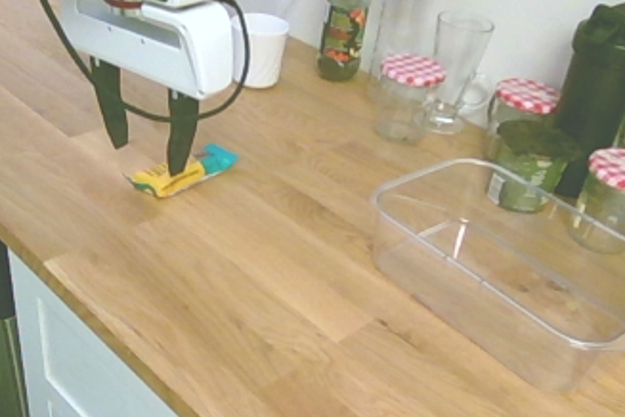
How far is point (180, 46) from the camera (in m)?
0.630
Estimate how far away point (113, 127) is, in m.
0.758
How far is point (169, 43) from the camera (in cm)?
63.8
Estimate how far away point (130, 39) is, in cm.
66.9
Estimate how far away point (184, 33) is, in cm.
61.4
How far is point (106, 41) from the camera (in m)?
0.694
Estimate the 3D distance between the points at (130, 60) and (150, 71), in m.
0.025
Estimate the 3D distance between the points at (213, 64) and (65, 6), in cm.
18.5
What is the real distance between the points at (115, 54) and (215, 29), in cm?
12.2
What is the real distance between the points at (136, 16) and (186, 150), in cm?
13.0
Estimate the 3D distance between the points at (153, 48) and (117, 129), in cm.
13.2
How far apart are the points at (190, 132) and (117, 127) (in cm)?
9.8
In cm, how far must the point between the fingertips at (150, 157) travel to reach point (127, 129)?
4.4
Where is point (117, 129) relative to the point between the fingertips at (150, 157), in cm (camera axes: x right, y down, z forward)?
-3.4, -3.0, 0.5
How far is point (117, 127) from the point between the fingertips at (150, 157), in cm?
4.7
